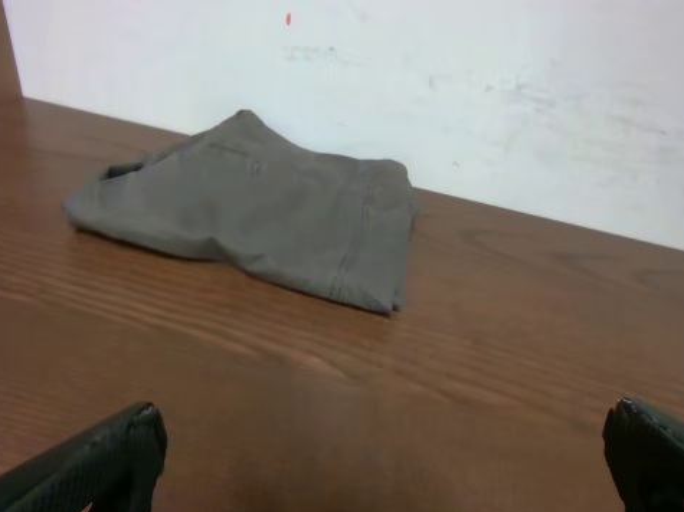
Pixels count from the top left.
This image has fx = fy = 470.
How much left-right adjustment before the fingers are lined up with the grey garment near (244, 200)?
a. left: 12.5 centimeters
b. right: 12.5 centimeters
=> a. left: 12.5 centimeters
Measured only along the gripper's pointing direction, how far away from the fingertips is the grey garment?
a. 68.3 centimeters
b. 145.8 centimeters
c. 32.0 centimeters
=> c. 32.0 centimeters
